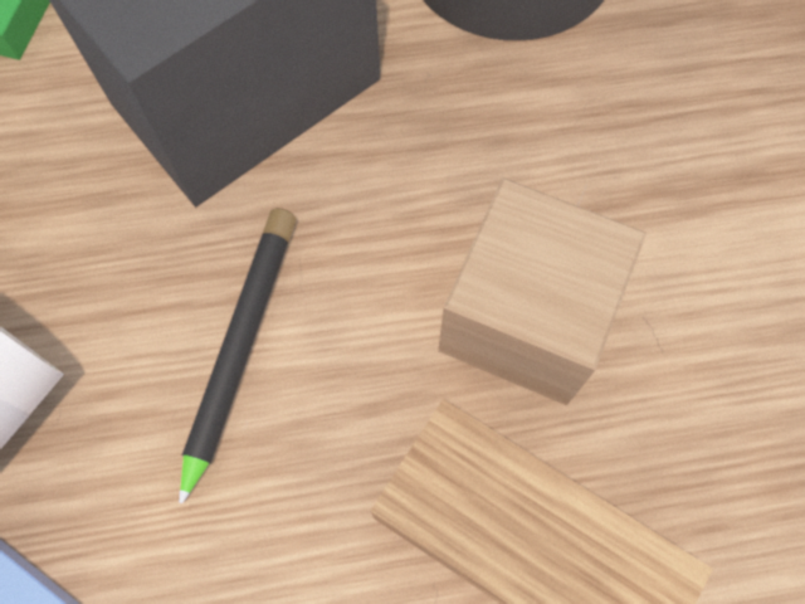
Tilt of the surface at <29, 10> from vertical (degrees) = 0
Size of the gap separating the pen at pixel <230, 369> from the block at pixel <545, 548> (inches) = 2.2
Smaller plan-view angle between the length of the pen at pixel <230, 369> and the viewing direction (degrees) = 16
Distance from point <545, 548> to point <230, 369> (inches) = 4.5
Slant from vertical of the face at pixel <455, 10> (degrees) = 7
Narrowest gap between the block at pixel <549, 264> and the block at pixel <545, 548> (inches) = 0.8
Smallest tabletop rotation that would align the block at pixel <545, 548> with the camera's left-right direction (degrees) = 33
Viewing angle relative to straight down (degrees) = 20
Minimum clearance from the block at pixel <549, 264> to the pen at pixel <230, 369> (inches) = 2.4
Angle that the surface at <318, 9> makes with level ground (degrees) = 90
